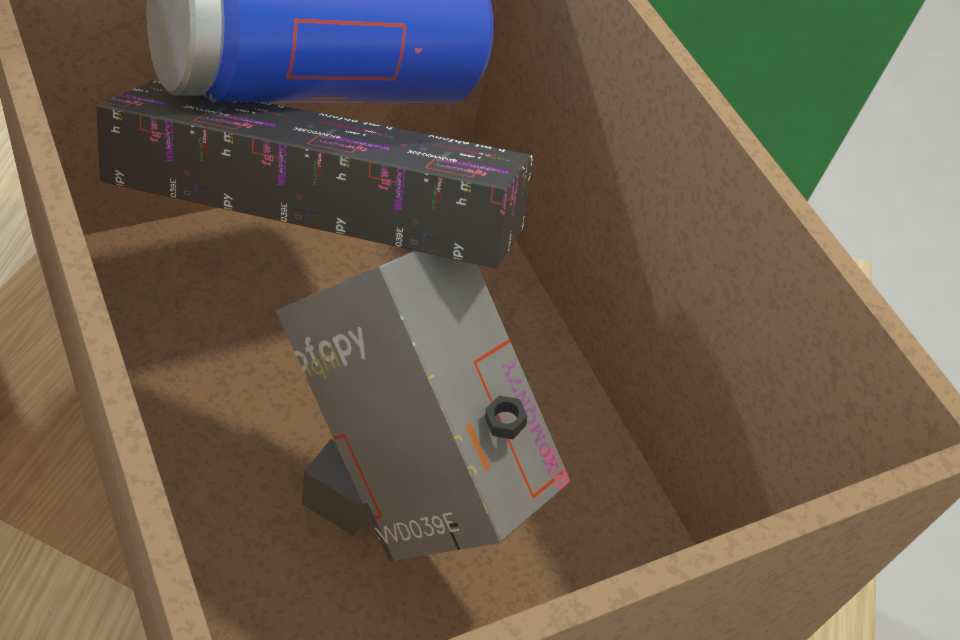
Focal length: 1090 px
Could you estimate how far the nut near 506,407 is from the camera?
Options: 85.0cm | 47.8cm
47.8cm
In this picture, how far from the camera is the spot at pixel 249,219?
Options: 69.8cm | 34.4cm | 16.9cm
69.8cm
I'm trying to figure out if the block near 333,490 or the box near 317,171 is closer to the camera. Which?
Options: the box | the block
the box
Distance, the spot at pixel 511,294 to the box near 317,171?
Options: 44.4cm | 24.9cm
24.9cm
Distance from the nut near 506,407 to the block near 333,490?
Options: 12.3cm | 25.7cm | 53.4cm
12.3cm
